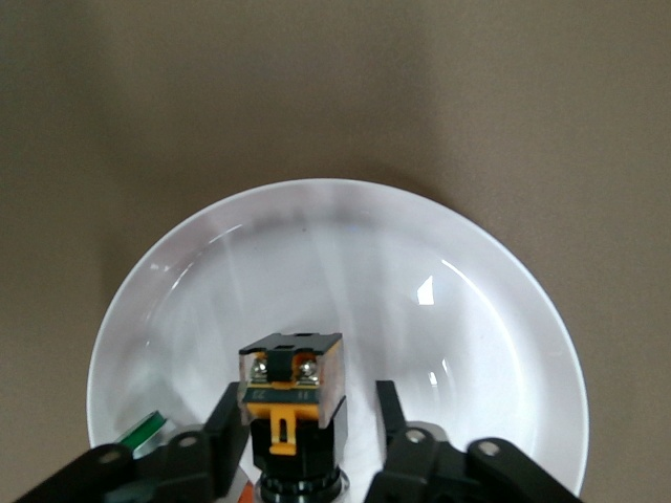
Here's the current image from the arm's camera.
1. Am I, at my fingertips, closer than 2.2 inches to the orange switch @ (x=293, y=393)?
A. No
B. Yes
B
